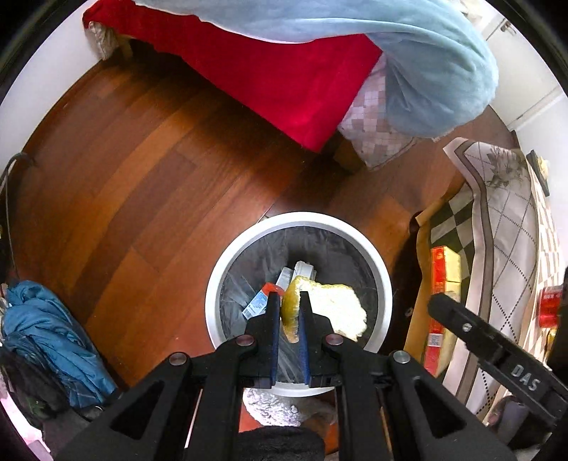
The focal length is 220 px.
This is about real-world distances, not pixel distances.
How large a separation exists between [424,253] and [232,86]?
657 mm

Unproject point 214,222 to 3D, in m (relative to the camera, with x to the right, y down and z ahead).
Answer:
(-0.182, -0.046, 0.537)

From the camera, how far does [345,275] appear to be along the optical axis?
1.188ft

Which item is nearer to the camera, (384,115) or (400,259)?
(384,115)

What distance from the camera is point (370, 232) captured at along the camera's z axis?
0.591 m

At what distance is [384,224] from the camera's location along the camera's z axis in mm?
603

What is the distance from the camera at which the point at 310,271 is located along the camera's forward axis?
42.1 cm

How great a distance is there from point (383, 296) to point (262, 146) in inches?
20.40

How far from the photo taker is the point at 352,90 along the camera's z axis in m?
0.313

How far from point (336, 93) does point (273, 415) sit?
700mm

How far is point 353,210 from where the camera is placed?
59.5 centimetres

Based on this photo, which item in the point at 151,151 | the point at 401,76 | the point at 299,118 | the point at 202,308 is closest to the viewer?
the point at 401,76

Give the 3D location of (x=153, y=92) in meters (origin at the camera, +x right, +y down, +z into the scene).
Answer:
(-0.518, -0.578, 0.584)

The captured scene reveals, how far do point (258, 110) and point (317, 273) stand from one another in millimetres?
440

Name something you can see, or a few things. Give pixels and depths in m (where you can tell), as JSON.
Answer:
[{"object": "red can", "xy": [550, 304]}, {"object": "light blue blanket", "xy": [426, 71]}, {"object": "pack", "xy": [445, 269]}, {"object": "patterned tablecloth", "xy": [497, 231]}, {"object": "wooden floor", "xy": [141, 177], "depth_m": 0.528}, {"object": "white trash bin", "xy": [220, 283], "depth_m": 0.259}]

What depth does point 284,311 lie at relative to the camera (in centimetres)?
11.6

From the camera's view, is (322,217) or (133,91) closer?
(322,217)

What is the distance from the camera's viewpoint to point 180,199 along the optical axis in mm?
535
